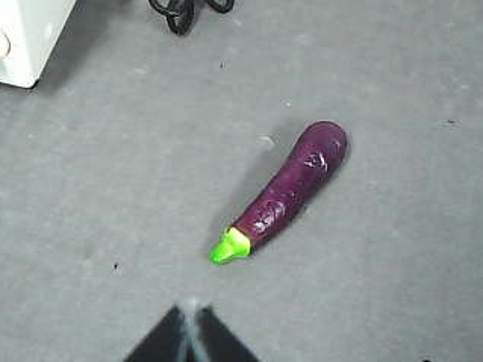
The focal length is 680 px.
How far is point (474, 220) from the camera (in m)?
0.588
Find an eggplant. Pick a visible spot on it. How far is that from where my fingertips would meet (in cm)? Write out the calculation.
Where the fingertips would meet: pixel (195, 321), depth ≈ 13.4 cm
Eggplant: pixel (320, 150), depth ≈ 56.6 cm
Forward = object depth - fingertip depth = 56.6 - 13.4 = 43.2 cm
Right of the fingertips ≈ 10.3 cm
Down from the fingertips ≈ -5.8 cm
Distance = sqrt(forward^2 + right^2 + down^2) = sqrt(43.2^2 + 10.3^2 + (-5.8)^2) = 44.8 cm
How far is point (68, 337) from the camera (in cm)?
50.5
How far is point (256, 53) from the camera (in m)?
0.680
